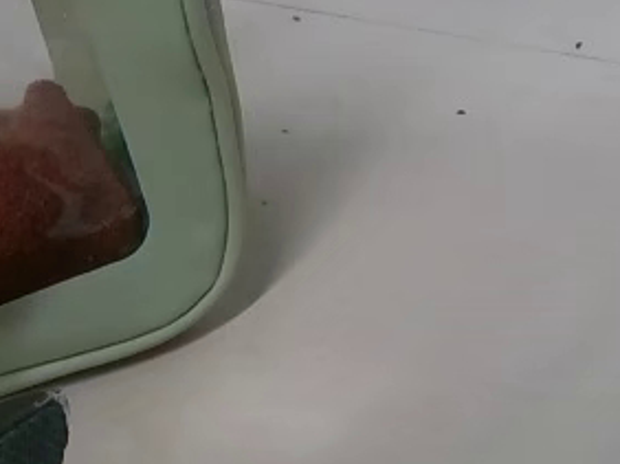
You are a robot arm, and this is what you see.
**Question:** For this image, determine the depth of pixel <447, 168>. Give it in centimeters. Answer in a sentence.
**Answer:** Pixel <447, 168> lies at roughly 23.1 cm from the camera.

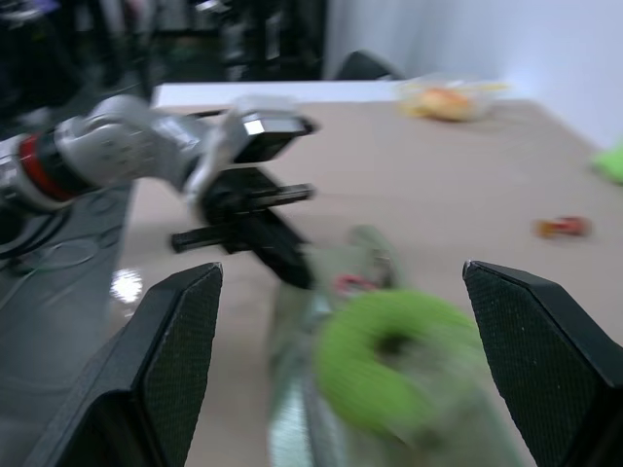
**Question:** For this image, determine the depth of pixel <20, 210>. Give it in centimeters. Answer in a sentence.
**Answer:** Pixel <20, 210> lies at roughly 30.7 cm from the camera.

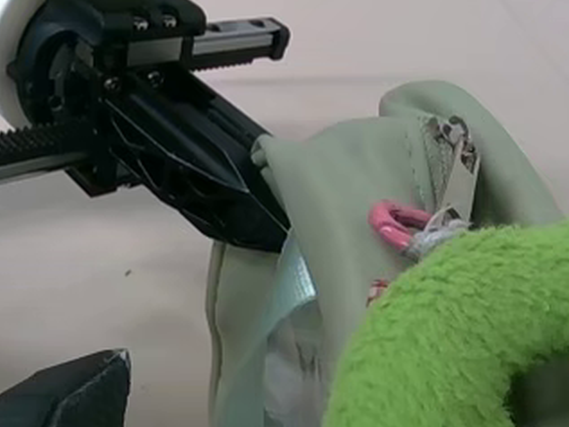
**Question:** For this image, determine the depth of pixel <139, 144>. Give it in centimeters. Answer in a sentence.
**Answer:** Pixel <139, 144> lies at roughly 19.8 cm from the camera.

